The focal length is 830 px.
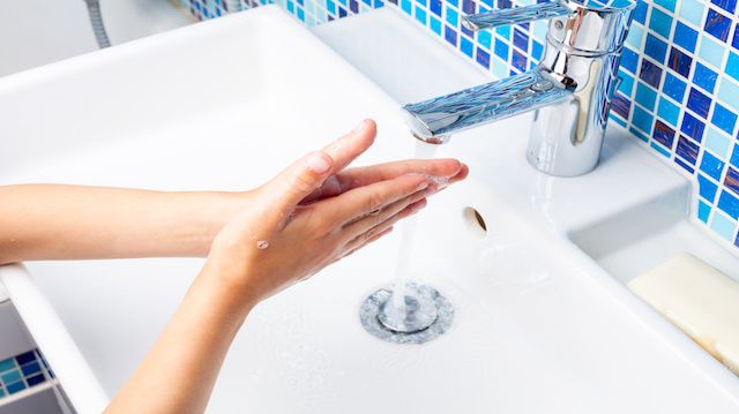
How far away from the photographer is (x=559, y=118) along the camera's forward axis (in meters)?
0.70

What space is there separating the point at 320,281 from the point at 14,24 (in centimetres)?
101

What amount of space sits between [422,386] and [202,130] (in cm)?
41

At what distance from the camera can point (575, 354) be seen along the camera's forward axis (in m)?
0.65

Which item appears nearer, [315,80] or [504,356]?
[504,356]

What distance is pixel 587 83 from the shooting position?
662mm

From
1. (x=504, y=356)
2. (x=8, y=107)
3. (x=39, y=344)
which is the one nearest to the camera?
(x=39, y=344)

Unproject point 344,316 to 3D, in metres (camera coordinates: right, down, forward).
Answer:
(-0.02, 0.10, 0.73)

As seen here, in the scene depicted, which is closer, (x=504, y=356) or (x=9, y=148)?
(x=504, y=356)

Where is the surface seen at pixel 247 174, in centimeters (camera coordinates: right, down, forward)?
(-13, -3, 86)

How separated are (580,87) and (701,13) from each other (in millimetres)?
104

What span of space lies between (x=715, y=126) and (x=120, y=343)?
51cm

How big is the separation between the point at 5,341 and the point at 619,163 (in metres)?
0.62

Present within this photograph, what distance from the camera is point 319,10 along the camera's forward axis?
1111mm

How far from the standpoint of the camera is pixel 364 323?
0.73 meters

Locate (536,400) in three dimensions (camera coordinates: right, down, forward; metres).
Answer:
(0.13, 0.15, 0.65)

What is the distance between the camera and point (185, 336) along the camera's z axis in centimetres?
55

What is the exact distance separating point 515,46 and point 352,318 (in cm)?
32

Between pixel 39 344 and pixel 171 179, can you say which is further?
pixel 171 179

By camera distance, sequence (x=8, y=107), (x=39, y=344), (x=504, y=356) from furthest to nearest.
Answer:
(x=8, y=107)
(x=504, y=356)
(x=39, y=344)

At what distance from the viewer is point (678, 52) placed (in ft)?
2.15

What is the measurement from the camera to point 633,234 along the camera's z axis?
0.71 metres

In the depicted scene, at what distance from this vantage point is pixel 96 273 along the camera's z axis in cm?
75
